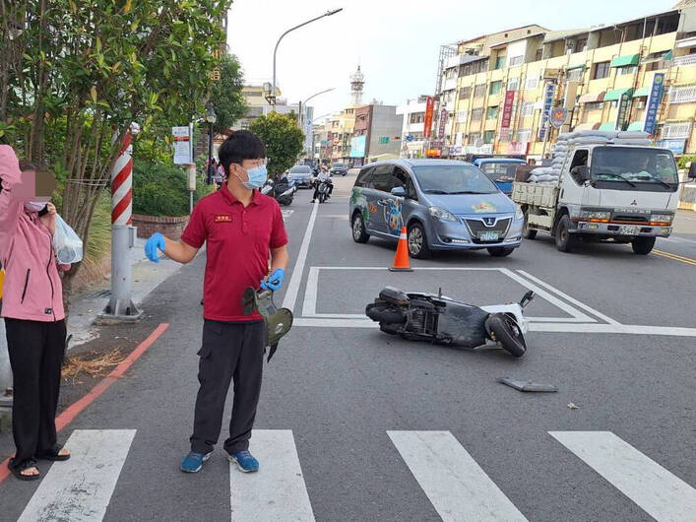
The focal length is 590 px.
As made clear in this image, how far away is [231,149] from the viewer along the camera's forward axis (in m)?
3.50

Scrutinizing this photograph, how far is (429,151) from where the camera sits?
79.2 m

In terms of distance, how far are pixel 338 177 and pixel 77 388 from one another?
7015 centimetres

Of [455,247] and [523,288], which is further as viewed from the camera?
[455,247]

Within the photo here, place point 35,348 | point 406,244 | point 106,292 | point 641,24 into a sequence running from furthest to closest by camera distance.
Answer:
1. point 641,24
2. point 406,244
3. point 106,292
4. point 35,348

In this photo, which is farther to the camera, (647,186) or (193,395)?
(647,186)

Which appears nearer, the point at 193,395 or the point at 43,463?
the point at 43,463

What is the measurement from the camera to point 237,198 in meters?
3.56

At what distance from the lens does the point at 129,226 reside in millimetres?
7001

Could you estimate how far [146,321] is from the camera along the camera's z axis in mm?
7192

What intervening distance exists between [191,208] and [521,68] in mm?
55288

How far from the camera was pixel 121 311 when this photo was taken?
7.18 metres

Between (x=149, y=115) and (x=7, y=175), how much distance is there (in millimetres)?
2207

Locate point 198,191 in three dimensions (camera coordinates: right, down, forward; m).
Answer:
(-4.18, -1.94, 16.42)

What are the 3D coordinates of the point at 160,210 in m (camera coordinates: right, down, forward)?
(-4.30, -1.17, 13.50)

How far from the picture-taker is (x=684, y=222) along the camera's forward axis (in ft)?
80.7

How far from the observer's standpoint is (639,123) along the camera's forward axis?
45.9m

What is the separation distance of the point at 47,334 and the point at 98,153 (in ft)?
8.65

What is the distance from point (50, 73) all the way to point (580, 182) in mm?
10782

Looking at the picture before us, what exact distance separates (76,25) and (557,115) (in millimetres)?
47288

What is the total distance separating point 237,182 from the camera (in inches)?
139

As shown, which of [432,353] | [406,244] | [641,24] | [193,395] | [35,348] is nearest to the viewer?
[35,348]

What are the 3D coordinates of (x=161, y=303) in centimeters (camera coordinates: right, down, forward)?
(-258, 59, 814)
